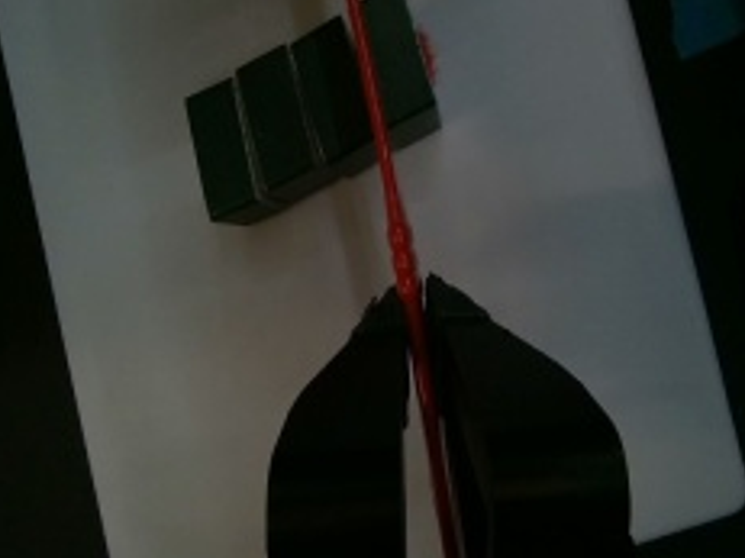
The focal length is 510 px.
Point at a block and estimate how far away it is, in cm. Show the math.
Location: (230, 188)
Edges: (198, 166), (247, 148)
Size in pixels = sqrt((247 - 198)**2 + (166 - 148)**2) = 52 px
Real size ~ 1.9 cm
Distance = focal length * real size / size in pixels = 510 * 1.9 / 52 = 18.6 cm
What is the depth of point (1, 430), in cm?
23.1
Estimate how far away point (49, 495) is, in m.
0.229
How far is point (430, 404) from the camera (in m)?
0.116
